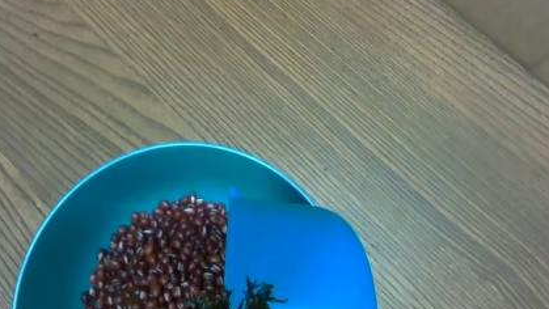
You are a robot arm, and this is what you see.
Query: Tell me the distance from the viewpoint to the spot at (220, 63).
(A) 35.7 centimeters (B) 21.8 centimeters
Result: A
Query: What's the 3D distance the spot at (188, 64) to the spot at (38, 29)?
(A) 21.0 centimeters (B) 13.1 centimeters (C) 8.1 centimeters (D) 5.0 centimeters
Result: B
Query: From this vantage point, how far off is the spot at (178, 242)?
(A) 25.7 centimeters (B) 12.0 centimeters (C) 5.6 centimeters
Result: A
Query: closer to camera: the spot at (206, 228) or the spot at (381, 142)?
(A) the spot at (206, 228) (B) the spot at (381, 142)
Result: A
